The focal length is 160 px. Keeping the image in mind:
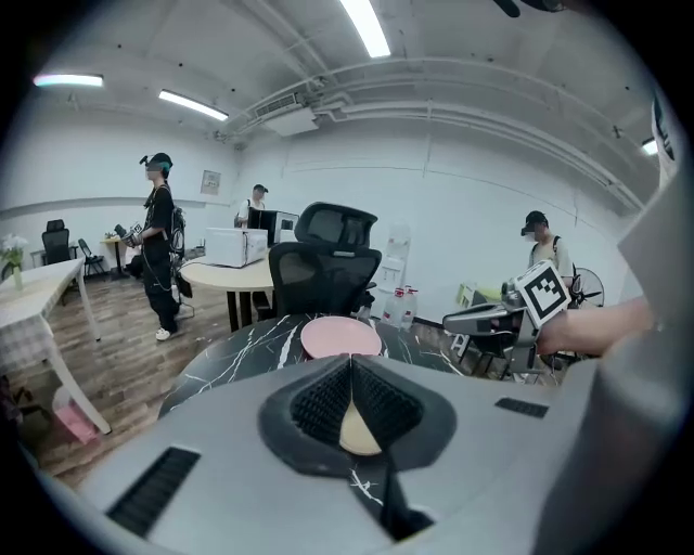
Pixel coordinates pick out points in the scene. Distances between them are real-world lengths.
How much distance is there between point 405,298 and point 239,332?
5.802 ft

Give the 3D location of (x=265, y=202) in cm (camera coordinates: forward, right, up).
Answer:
(306.4, -172.5, 158.0)

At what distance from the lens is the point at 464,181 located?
171.0 cm

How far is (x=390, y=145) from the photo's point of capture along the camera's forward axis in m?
1.981

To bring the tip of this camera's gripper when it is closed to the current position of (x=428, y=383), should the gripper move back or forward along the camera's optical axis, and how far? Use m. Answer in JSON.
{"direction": "back", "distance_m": 0.045}

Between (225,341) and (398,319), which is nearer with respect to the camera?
(225,341)

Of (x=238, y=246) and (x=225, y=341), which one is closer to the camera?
(x=225, y=341)

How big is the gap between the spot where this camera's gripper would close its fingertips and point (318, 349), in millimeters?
385

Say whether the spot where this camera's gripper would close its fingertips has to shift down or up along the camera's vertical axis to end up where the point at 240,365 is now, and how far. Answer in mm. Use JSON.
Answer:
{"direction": "down", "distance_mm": 168}

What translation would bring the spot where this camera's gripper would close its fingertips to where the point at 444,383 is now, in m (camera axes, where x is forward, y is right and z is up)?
(-0.047, 0.037, 0.003)

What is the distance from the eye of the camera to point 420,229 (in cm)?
203.0

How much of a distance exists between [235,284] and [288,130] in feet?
10.309

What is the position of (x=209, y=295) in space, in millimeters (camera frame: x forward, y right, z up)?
(1941, -1968, -263)

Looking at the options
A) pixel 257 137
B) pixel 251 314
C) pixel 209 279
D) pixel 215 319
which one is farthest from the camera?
pixel 257 137

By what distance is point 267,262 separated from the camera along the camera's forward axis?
1230mm

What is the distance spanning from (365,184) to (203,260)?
7.217ft

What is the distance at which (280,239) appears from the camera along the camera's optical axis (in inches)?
79.10

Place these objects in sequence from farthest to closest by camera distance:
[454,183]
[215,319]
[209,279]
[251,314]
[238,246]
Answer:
[454,183] → [215,319] → [251,314] → [238,246] → [209,279]

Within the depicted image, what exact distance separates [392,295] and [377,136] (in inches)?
93.54

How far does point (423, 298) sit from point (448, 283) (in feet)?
1.309

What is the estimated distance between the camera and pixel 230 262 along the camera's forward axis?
953 mm

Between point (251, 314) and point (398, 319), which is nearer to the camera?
point (251, 314)

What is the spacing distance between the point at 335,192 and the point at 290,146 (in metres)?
1.609

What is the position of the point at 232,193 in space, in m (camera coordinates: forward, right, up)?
(3.493, -2.987, 2.186)

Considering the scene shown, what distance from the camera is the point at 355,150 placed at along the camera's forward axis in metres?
2.193

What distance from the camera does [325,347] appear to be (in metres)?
0.467

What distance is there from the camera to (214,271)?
0.847m
